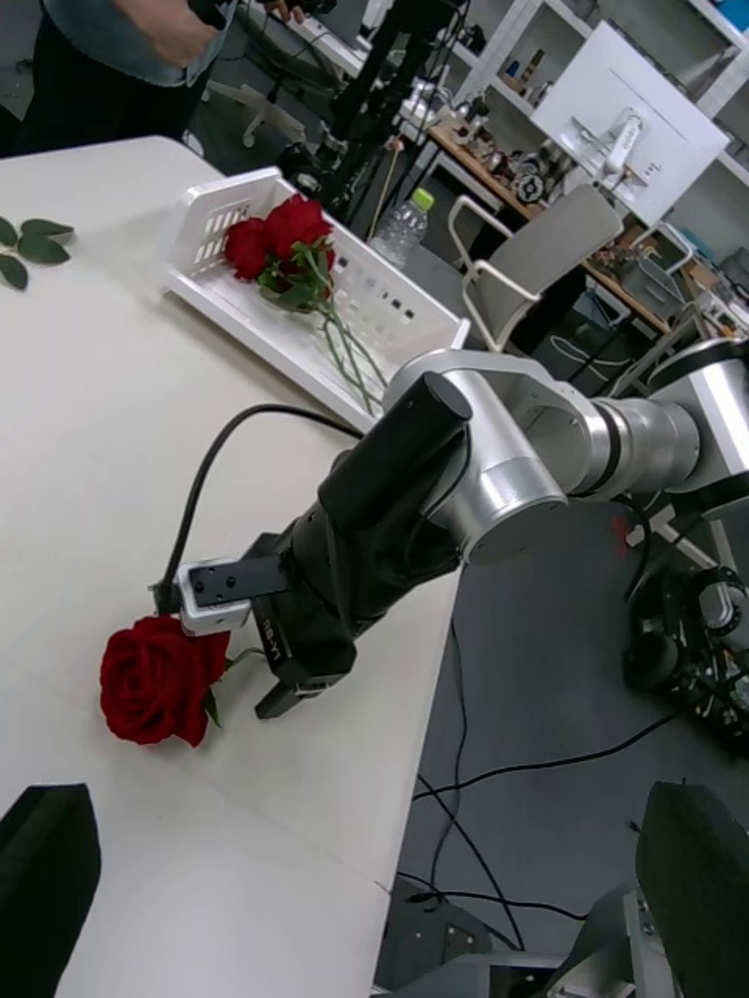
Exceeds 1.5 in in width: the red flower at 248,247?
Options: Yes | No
Yes
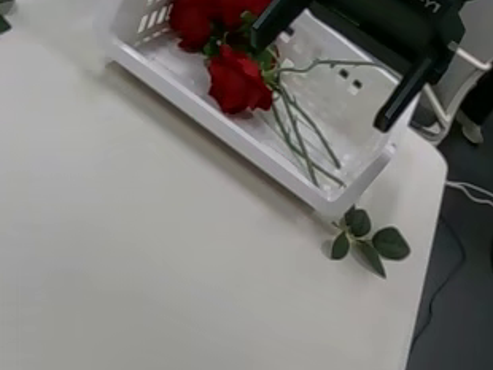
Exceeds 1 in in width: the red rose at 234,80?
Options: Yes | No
Yes
